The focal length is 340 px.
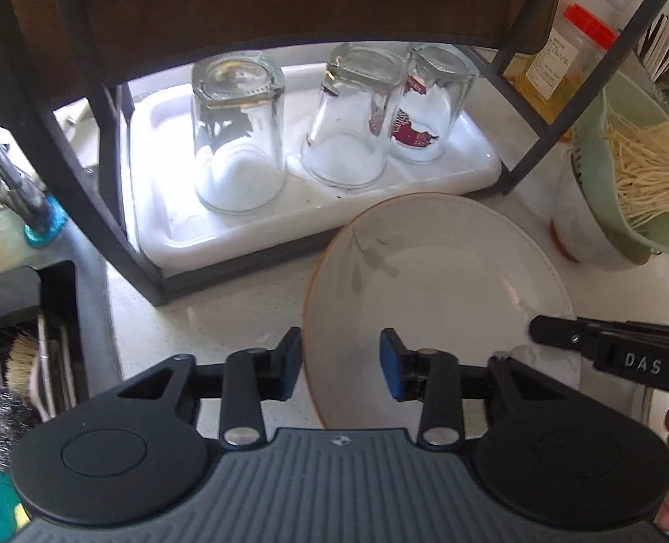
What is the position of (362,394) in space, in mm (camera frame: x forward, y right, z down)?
(164, 14, 63)

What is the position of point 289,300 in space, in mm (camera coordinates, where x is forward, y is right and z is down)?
(193, -25, 17)

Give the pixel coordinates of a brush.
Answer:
[22, 371]

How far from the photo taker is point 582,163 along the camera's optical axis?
0.616 ft

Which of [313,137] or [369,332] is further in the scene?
[313,137]

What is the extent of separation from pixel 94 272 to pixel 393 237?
187 mm

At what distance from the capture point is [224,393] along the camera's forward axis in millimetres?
77

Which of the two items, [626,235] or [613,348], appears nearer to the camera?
[613,348]

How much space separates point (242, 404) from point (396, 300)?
0.132 m

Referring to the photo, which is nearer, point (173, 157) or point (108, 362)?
point (108, 362)

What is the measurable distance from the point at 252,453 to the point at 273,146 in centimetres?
18.5

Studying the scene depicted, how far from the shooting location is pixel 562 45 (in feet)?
0.824

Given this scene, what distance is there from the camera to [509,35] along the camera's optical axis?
18.8 centimetres

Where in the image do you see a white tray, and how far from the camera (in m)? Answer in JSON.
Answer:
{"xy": [307, 217], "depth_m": 0.196}

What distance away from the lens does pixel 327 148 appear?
22.1cm

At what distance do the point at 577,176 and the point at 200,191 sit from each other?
26.7cm

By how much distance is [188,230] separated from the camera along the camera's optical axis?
0.617ft

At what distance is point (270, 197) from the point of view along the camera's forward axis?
20.5 centimetres

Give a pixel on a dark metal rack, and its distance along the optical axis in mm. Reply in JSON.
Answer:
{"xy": [117, 227], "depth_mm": 114}

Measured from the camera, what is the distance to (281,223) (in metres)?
0.191

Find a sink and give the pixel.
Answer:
(27, 299)
